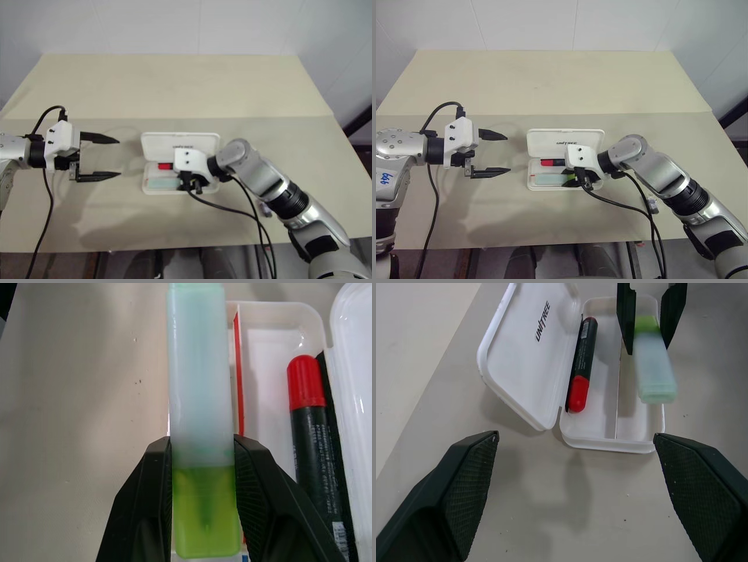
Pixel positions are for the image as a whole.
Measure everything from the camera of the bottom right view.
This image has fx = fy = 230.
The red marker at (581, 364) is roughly 16 mm across.
